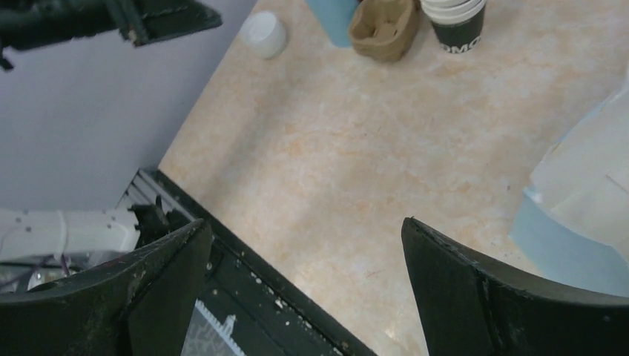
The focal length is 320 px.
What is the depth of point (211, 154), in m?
0.751
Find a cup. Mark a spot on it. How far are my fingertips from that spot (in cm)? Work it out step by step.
Where the fingertips would meet: at (306, 224), depth ≈ 14.9 cm
Cup: at (262, 31), depth ≈ 71.8 cm
Ahead = object depth − fingertip depth = 71.8 − 14.9 = 56.9 cm
Right of the fingertips ≈ -11.2 cm
Down from the fingertips ≈ -35.5 cm
Straight-line distance = √(ahead² + right² + down²) = √(56.9² + (-11.2)² + (-35.5)²) = 68.0 cm
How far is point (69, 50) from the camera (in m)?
0.643
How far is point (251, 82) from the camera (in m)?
0.761
